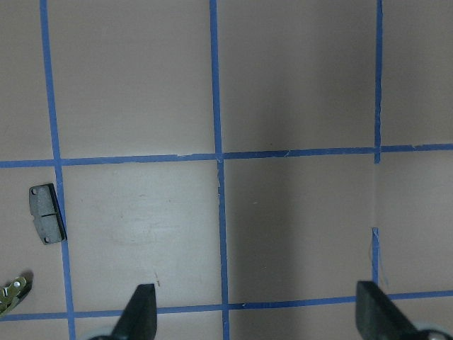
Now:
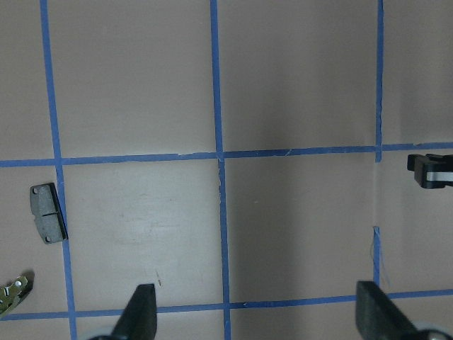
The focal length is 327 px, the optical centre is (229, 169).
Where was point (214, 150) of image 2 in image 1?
[213, 151]
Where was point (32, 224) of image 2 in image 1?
[32, 225]
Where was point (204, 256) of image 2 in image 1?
[203, 257]
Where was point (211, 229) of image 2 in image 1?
[211, 230]
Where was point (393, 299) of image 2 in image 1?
[392, 300]
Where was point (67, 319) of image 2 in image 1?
[66, 319]
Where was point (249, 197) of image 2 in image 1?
[248, 198]
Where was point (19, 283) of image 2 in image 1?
[18, 284]
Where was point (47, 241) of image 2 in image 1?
[46, 242]
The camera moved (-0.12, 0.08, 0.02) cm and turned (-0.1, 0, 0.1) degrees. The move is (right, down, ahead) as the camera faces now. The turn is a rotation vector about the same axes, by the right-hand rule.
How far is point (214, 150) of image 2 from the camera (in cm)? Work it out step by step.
Same point in image 1: (213, 151)
Lens distortion: small
Without the rotation = (213, 151) rotated by (0.1, 0, -0.1) degrees = (213, 150)
Parallax in x = 213 - 214 = -1 px, too small to triangulate
Depth by eye ≈ 49.0 cm
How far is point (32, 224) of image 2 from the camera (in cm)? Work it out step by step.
Same point in image 1: (32, 225)
Lens distortion: small
Without the rotation = (32, 225) rotated by (0.1, 0, -0.1) degrees = (32, 225)
Parallax in y = 225 - 224 = 1 px, too small to triangulate
Depth by eye ≈ 49.0 cm
